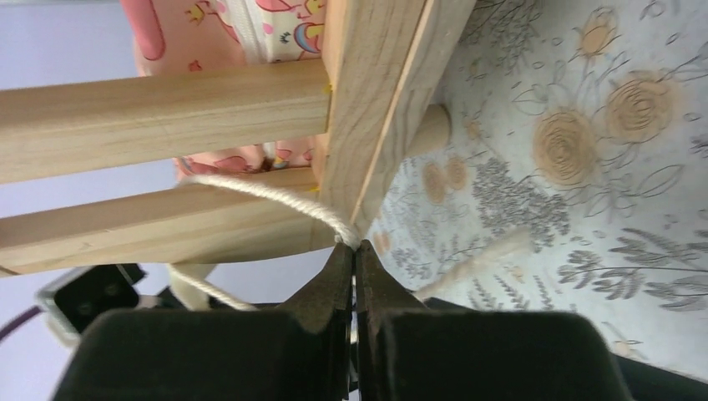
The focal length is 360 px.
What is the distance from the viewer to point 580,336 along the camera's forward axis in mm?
32

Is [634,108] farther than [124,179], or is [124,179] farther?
[124,179]

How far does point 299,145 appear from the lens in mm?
168

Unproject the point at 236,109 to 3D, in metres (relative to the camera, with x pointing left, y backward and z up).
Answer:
(0.041, -0.122, 0.032)

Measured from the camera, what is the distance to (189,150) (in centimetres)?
13.1

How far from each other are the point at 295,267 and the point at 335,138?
2.214 ft

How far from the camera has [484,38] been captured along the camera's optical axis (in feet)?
0.74

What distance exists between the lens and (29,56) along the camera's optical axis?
0.70 meters

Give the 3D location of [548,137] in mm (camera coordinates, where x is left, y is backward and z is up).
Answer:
(-104, -195, 37)

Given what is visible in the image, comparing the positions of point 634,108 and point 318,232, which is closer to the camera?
point 634,108

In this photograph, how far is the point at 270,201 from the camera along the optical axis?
18.8 centimetres

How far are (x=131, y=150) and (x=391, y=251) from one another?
0.38 m

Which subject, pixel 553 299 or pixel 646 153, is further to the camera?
pixel 553 299

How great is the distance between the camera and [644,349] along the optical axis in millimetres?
166

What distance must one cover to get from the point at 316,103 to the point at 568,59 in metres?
0.13

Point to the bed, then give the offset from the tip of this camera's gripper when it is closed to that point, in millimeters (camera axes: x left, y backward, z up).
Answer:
[167, 109], offset (60, 34, 49)

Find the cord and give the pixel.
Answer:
[268,195]

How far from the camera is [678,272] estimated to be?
146 mm

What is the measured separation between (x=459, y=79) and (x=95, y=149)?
0.743 feet
